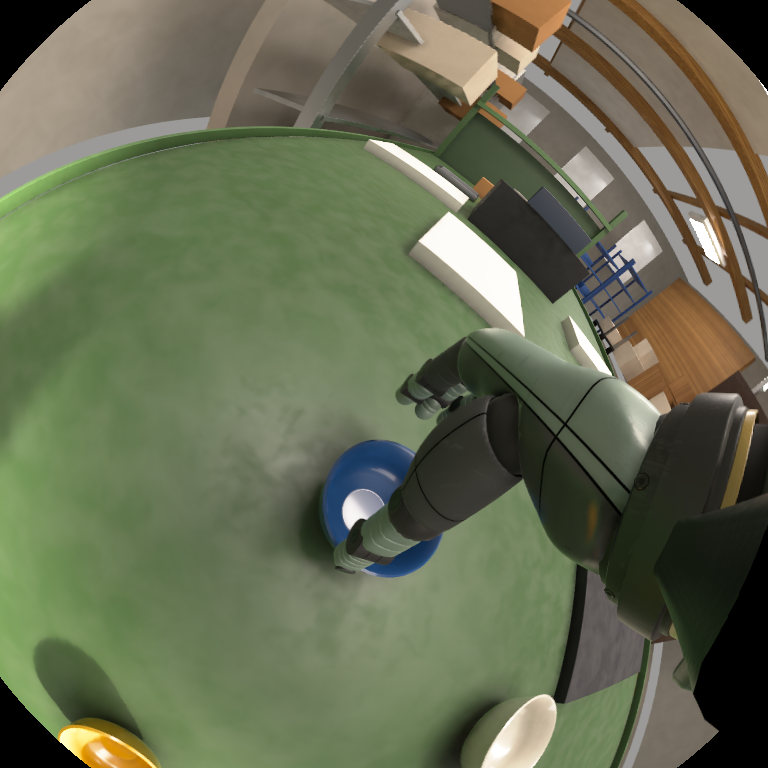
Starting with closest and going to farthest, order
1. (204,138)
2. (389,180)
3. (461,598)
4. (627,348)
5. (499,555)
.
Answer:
(461,598) < (499,555) < (204,138) < (389,180) < (627,348)

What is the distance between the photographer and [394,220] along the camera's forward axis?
61.5 cm

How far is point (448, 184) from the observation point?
1.110 meters

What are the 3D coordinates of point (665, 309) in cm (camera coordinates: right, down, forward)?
(842.1, -222.9, 559.6)

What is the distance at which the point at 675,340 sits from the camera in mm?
4914

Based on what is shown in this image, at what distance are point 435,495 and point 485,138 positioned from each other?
311.4 cm

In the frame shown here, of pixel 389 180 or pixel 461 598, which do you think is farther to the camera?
pixel 389 180

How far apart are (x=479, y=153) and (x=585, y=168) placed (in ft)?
21.315

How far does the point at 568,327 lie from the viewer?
3.283ft

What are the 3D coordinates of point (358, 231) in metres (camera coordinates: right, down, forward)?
(-0.048, -0.286, 0.493)

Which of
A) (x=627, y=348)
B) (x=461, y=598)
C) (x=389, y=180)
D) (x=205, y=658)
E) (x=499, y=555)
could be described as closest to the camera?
(x=205, y=658)

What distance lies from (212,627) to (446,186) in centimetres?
143.0

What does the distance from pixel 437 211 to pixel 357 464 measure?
0.940m

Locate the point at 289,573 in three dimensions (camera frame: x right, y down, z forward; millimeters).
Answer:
(-73, 146, 184)

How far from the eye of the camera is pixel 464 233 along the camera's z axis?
745 mm

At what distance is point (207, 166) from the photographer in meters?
0.367

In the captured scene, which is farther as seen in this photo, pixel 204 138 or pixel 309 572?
pixel 204 138

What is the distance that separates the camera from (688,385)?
10.079 feet

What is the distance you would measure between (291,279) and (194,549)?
31.2cm

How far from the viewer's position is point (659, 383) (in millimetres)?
3477

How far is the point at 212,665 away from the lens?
11.0 centimetres

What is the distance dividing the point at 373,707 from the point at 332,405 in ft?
0.987

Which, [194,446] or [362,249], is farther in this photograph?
[362,249]
